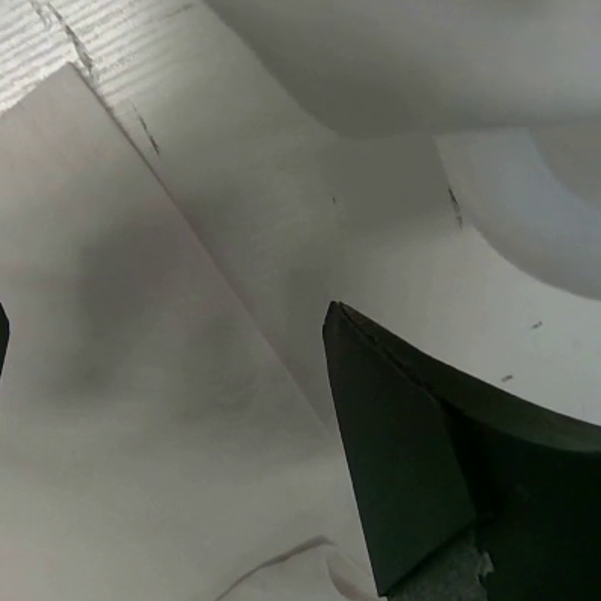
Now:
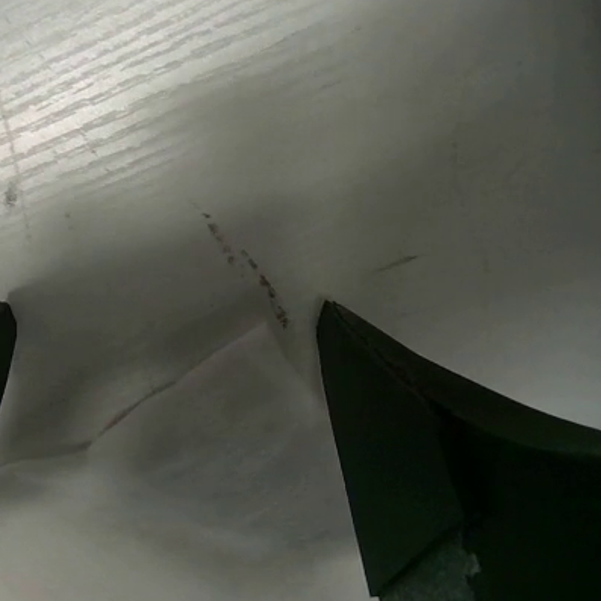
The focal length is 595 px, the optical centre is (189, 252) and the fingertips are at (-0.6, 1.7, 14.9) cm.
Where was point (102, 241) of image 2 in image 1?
out of view
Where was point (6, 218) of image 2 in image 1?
out of view
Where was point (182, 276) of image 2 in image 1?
[0, 27]
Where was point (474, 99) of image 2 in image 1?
out of view
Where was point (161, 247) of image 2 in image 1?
out of view
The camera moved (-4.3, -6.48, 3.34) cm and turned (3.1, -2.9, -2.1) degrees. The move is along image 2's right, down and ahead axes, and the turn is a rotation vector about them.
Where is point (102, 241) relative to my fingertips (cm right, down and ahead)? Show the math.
Same point in image 1: out of view, so can't triangulate
Depth: about 14.5 cm
Right of the camera = (x - centre x) * depth / focal length = (102 - 189) * 14.5 / 595 = -2.1 cm
Down from the camera = (y - centre y) * depth / focal length = (241 - 252) * 14.5 / 595 = -0.3 cm
Offset = (right, down, depth) - fingertips = (-2.1, -0.3, 14.5) - (-0.6, 1.7, 14.9) = (-1.5, -2.0, -0.4) cm
Between the fingers? maybe
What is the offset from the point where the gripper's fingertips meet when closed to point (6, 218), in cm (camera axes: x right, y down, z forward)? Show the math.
Same point in image 1: out of view, so can't triangulate
Depth: about 14.4 cm
Right of the camera = (x - centre x) * depth / focal length = (6 - 189) * 14.4 / 595 = -4.4 cm
Down from the camera = (y - centre y) * depth / focal length = (218 - 252) * 14.4 / 595 = -0.8 cm
Offset = (right, down, depth) - fingertips = (-4.4, -0.8, 14.4) - (-0.6, 1.7, 14.9) = (-3.8, -2.5, -0.5) cm
Between the fingers? no
